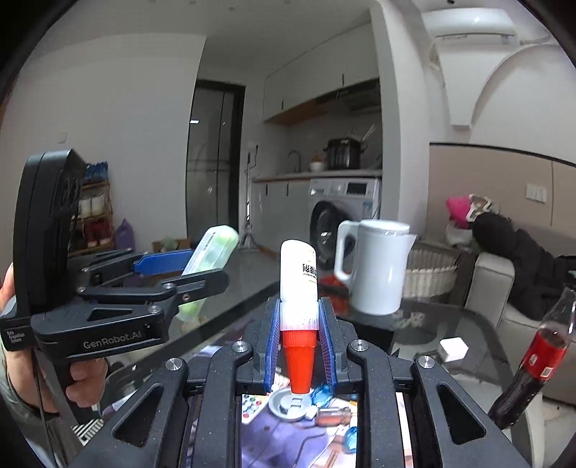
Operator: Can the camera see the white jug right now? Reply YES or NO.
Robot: YES
